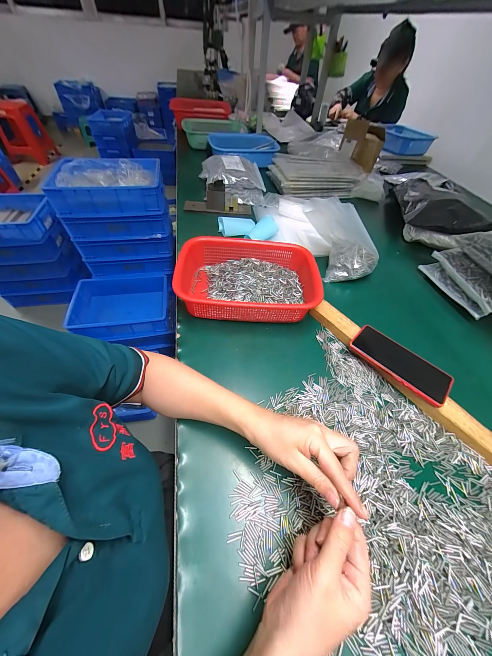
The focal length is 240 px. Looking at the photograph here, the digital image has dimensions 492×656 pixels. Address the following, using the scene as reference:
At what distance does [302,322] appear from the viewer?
1.638 ft

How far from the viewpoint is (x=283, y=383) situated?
1.340ft

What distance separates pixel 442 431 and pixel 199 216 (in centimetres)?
77.6

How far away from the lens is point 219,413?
29.9cm

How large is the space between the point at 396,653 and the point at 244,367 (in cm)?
35.4

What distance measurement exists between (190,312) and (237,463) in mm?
281

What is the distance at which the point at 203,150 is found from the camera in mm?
1087

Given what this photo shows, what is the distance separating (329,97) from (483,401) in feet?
5.781

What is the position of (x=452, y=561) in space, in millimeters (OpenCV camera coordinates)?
(242, 273, 275)

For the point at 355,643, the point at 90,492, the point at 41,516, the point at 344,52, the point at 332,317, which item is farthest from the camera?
the point at 344,52

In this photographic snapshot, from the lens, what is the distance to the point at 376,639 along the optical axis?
238 millimetres

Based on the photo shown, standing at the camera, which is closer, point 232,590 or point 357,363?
point 232,590

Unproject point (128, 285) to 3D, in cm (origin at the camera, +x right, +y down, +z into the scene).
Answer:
(-59.8, -21.3, 119.2)

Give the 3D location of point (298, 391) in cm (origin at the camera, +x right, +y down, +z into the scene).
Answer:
(8.9, 10.8, 40.0)

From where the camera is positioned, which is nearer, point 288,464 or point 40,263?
point 288,464

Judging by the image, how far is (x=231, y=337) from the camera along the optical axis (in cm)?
46.0

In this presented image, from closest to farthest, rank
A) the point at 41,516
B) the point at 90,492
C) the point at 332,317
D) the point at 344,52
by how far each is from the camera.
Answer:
the point at 41,516, the point at 90,492, the point at 332,317, the point at 344,52

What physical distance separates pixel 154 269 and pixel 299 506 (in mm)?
1133

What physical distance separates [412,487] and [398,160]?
134.7 centimetres

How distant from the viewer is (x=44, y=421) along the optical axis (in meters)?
0.195

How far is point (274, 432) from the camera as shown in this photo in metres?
0.264

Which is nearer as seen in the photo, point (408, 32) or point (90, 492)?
point (90, 492)

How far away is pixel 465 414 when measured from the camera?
0.373 metres
